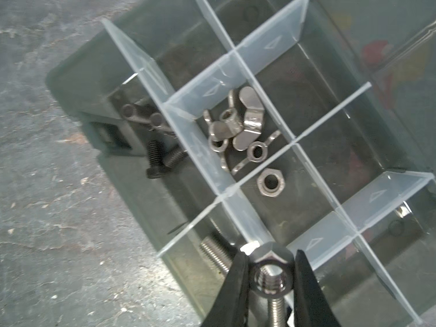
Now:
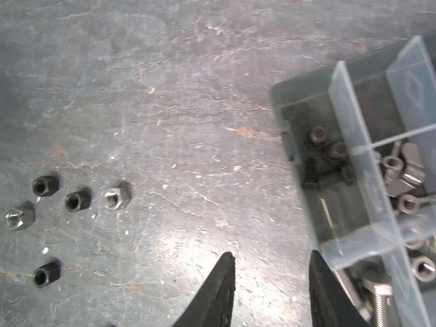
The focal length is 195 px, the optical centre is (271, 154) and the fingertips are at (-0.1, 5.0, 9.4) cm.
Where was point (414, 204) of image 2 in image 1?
[262, 149]
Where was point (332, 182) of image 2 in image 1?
[182, 157]
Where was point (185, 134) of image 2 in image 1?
[14, 165]
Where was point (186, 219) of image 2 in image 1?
[47, 256]
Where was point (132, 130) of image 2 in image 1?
out of view
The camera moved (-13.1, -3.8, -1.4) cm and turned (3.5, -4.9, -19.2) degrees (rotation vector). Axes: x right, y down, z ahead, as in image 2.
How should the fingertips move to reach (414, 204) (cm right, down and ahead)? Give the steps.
Match in image 1: (262, 149)
Lens distortion: small
Corrected for the turn = (262, 149) rotated by (-3.5, 4.9, 19.2) degrees = (279, 161)
Parallax in x = 279 - 414 = -135 px
Pixels from centre = 279 - 271 = 8 px
Depth = (focal length * move right - pixels from centre * move ahead) / parallax = (195 * (-13.1) - 8 * (-1.4)) / (-135) = (-2554.5 - (-11.2)) / (-135) = -2543.3 / (-135) = 18.8 cm
Right of the camera: about 13.8 cm
Down from the camera: about 4.5 cm
From the fingertips = (right, down, depth) - fingertips = (13.8, 4.5, 18.8) - (-0.1, 5.0, 9.4) = (13.9, -0.5, 9.4) cm
Between the fingers? no
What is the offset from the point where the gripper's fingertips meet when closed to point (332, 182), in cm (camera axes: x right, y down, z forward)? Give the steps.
Match in image 1: (182, 157)
Lens distortion: small
Corrected for the turn = (182, 157) rotated by (-3.5, 4.9, 19.2) degrees = (203, 143)
Parallax in x = 203 - 332 = -129 px
Pixels from centre = 203 - 271 = -68 px
Depth = (focal length * move right - pixels from centre * move ahead) / parallax = (195 * (-13.1) - (-68) * (-1.4)) / (-129) = (-2554.5 - 95.2) / (-129) = -2649.7 / (-129) = 20.5 cm
Right of the camera: about 6.3 cm
Down from the camera: about 2.7 cm
From the fingertips = (right, down, depth) - fingertips = (6.3, 2.7, 20.5) - (-0.1, 5.0, 9.4) = (6.4, -2.3, 11.1) cm
Between the fingers? no
